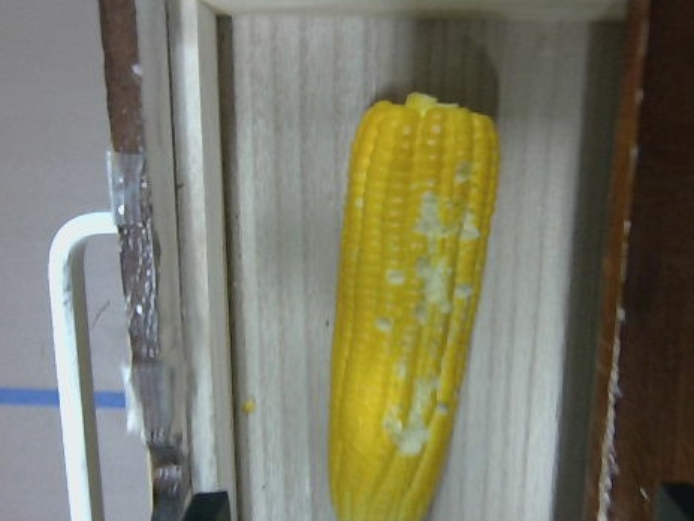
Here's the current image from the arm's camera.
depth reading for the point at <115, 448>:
40.4 centimetres
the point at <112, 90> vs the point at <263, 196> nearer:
the point at <112, 90>
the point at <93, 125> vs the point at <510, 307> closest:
the point at <510, 307>
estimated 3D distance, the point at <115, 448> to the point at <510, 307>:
25.2 centimetres
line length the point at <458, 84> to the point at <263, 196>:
8.4 centimetres
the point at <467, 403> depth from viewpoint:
28.0 centimetres
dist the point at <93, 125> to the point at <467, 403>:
24.2 centimetres
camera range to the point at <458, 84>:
25.6 centimetres
